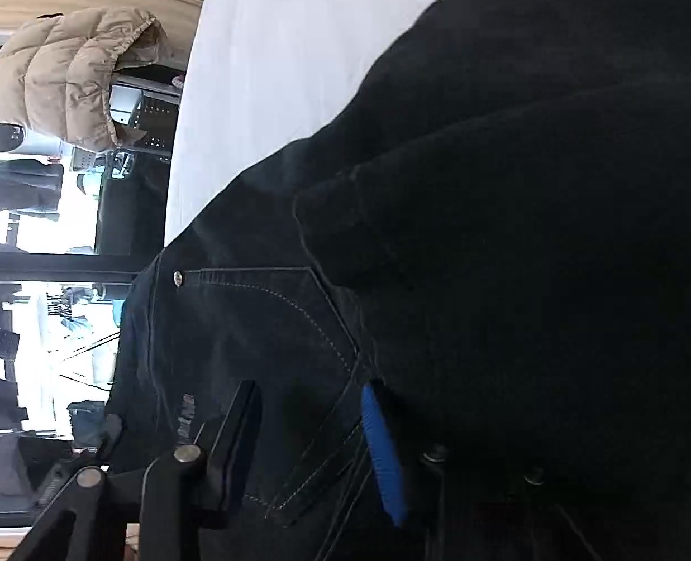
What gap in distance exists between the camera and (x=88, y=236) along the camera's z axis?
5.943 ft

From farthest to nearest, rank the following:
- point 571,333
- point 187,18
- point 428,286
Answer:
point 187,18, point 428,286, point 571,333

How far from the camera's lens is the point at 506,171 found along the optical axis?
7.3cm

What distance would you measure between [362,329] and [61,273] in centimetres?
112.0

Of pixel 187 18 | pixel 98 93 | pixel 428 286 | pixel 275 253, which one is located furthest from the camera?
pixel 187 18

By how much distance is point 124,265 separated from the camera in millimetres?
1014

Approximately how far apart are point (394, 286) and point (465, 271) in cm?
2.3

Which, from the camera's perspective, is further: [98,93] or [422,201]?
[98,93]

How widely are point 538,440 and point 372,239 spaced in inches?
2.90

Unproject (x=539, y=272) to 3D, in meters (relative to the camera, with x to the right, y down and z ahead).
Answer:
(0.046, -0.002, 0.072)

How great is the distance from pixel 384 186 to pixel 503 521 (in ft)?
0.29

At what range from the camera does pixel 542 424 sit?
0.07 meters

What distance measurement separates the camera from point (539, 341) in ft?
0.24

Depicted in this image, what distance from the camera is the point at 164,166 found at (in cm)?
133.9

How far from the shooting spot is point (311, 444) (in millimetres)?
128

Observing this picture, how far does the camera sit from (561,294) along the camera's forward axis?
0.228 feet

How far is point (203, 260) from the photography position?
7.16 inches

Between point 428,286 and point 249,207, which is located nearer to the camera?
point 428,286

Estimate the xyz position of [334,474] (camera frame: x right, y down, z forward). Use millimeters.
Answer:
(-3, 76, 119)

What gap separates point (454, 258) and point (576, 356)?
4.1 centimetres

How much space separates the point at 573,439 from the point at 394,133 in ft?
0.33

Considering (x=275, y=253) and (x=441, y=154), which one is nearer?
(x=441, y=154)

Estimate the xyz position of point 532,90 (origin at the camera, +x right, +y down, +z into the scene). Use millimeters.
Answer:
(50, -50, 70)
